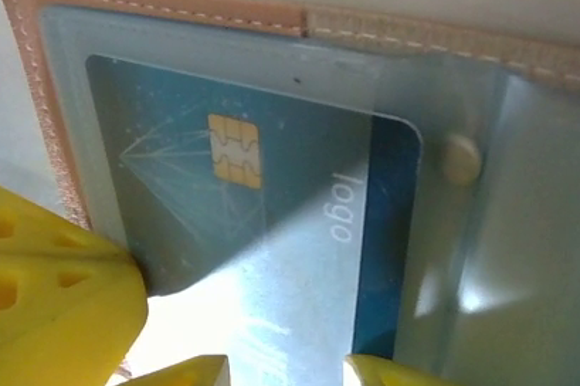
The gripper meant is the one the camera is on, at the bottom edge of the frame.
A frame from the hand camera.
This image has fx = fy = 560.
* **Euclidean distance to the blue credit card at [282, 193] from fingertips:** 0.035 metres
